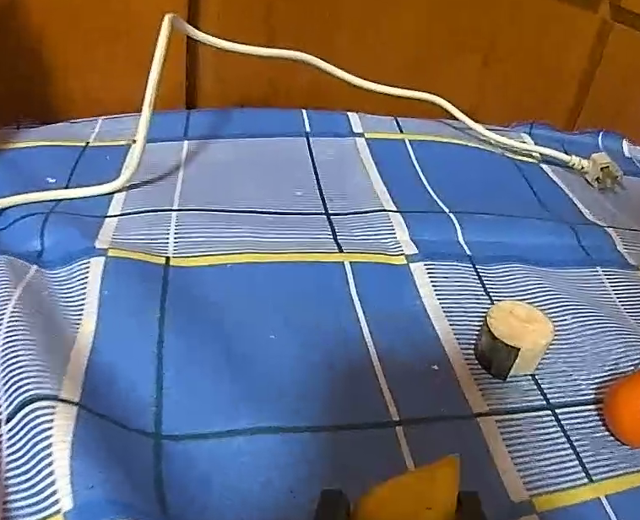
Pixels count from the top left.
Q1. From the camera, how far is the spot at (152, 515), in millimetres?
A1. 137 millimetres

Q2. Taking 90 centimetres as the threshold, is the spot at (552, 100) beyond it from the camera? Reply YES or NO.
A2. NO

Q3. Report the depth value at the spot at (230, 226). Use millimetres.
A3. 293 millimetres

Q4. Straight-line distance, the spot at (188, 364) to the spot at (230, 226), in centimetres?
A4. 10.4 centimetres

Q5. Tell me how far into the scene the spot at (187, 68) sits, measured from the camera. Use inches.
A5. 16.9 inches

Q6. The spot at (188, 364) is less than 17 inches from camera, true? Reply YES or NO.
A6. YES

